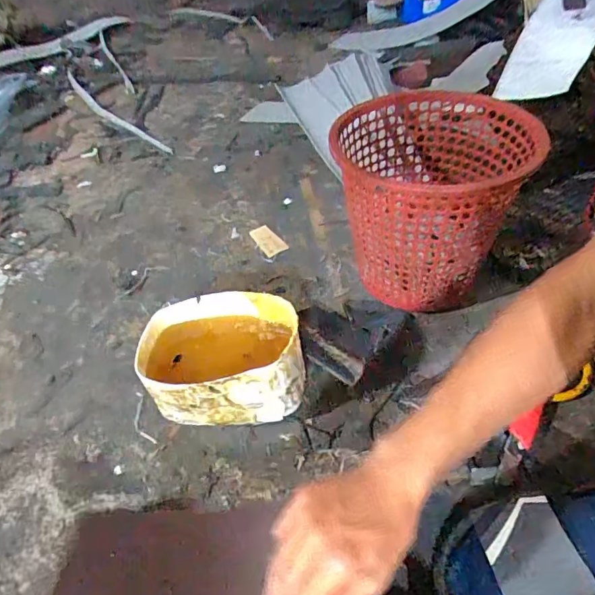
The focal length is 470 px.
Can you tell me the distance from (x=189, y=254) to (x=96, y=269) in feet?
0.537

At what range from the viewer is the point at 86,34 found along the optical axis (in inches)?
63.88

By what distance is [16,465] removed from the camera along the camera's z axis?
60.0 centimetres

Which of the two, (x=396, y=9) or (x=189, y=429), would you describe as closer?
(x=189, y=429)

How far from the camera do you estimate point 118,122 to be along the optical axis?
1.237m

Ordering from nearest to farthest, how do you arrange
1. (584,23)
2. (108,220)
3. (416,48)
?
(584,23), (108,220), (416,48)

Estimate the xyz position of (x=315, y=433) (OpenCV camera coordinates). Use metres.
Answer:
(0.022, 0.173, 0.598)

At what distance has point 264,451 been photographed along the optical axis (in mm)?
588

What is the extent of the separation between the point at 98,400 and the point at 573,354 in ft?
1.910

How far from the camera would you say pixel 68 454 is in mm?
602

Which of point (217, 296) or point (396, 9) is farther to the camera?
point (396, 9)

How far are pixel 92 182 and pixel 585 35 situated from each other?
960 millimetres

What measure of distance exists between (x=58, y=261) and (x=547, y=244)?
2.764ft

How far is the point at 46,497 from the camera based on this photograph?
576 mm

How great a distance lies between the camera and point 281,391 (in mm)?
556

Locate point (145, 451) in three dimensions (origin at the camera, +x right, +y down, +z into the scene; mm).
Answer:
(-195, 198, 600)

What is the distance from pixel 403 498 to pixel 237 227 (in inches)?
25.05

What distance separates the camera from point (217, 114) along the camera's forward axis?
1202mm

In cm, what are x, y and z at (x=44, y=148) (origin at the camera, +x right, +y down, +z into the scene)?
(-65.2, -38.4, 121.0)

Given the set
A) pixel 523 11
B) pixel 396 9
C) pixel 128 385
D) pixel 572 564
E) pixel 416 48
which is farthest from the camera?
pixel 396 9

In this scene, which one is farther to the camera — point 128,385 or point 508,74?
point 508,74

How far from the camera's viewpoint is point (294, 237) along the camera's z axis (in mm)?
843

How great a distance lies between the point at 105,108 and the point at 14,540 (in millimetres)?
1172
